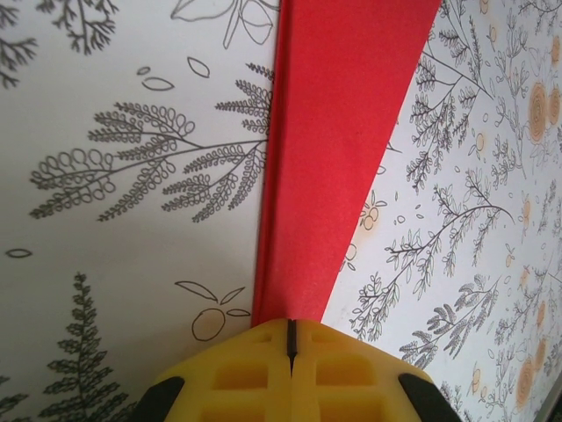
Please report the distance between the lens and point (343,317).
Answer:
~4.5 in
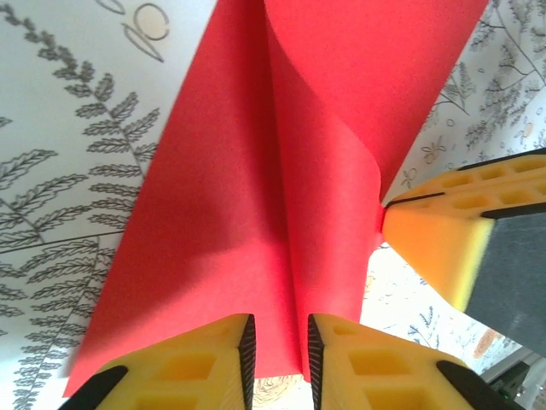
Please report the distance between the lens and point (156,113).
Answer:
~3.2 in
